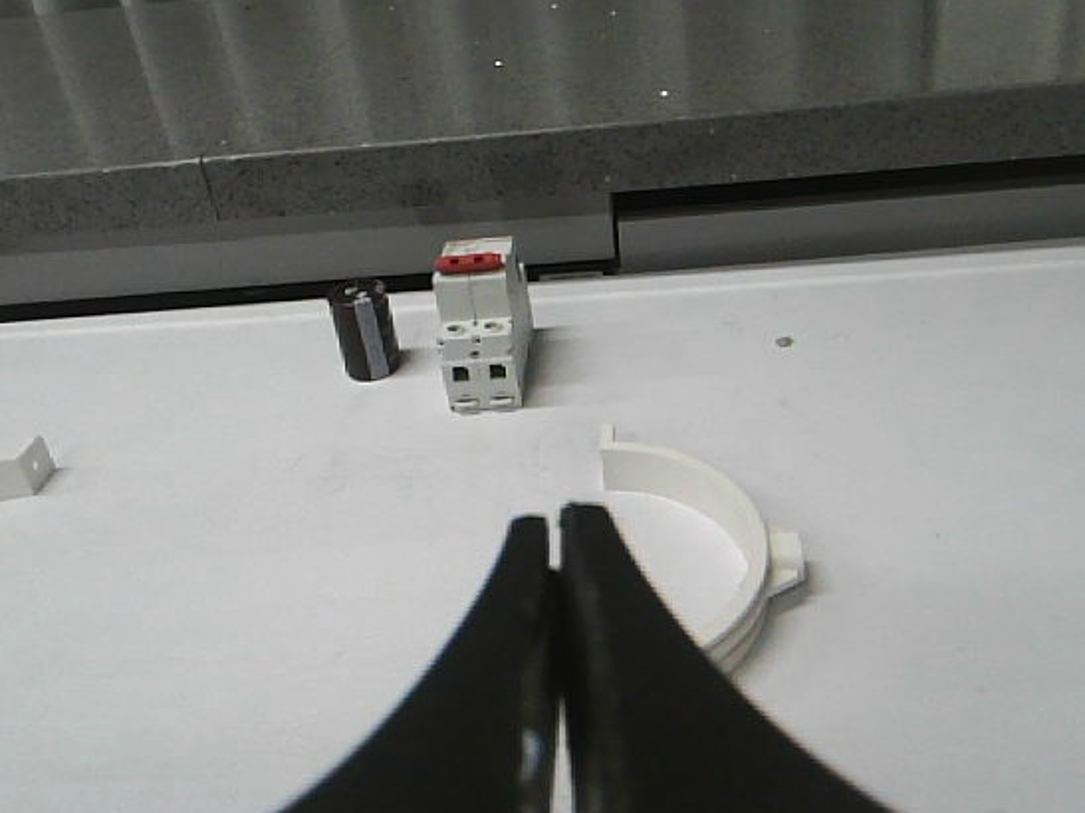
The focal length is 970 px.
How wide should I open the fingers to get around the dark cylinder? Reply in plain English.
Close to 2.8 cm.
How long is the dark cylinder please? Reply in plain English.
About 5.0 cm, I think.
